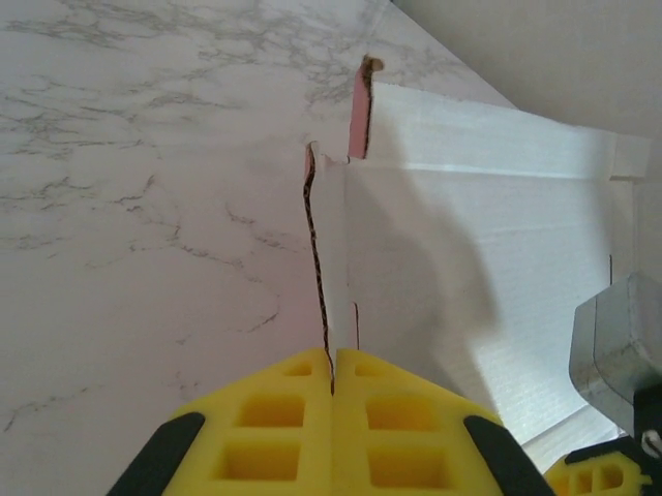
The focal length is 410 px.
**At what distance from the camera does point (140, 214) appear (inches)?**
7.8 in

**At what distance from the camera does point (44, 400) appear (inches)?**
5.4 in

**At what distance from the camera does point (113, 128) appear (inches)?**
8.9 in

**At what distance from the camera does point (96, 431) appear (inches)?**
5.4 in

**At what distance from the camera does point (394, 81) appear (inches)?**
17.5 in

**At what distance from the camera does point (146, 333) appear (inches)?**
6.5 in

